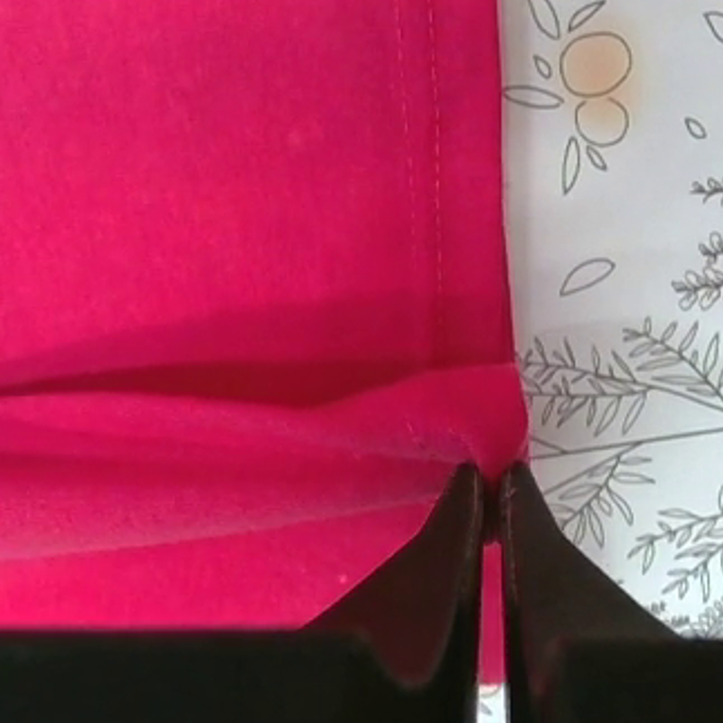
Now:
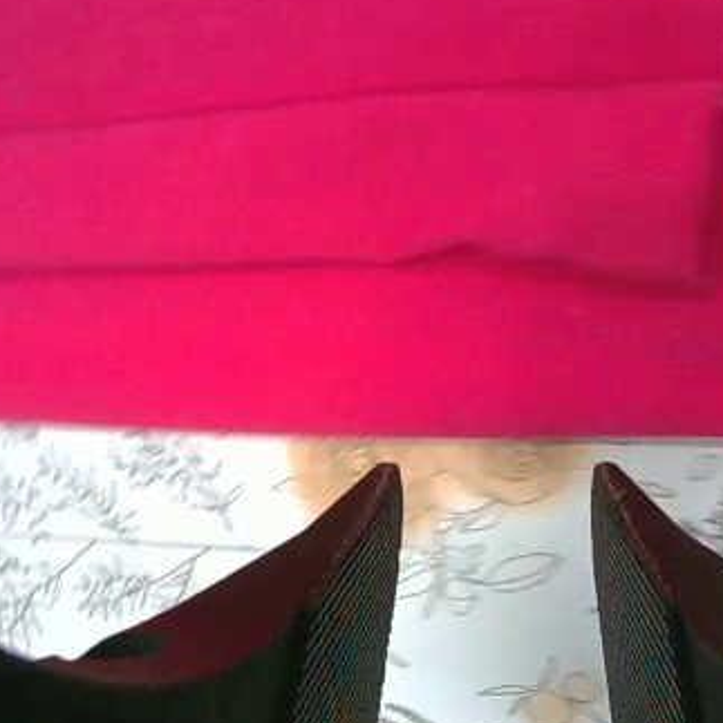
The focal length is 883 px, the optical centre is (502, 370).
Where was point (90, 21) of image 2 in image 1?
out of view
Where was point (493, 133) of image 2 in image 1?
[264, 536]
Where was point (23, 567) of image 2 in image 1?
out of view
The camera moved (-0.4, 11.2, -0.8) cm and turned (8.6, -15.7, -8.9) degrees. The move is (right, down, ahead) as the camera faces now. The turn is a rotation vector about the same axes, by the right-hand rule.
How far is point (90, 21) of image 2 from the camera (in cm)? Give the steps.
Same point in image 1: out of view, so can't triangulate
Depth ≈ 22.5 cm
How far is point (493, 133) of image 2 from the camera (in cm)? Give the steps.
Same point in image 1: (264, 536)
Lens distortion: small
Corrected for the turn = (264, 536) rotated by (-8.6, 15.7, 8.9) degrees = (474, 648)
Parallax in y = 648 - 133 = 515 px
Pixels from centre = 648 - 370 = 278 px
Depth = (focal length × move down - pixels from centre × move ahead) / parallax = (883 × 11.2 - 278 × (-0.8)) / 515 = (9889.6 - (-222.4)) / 515 = 10112 / 515 = 19.6 cm
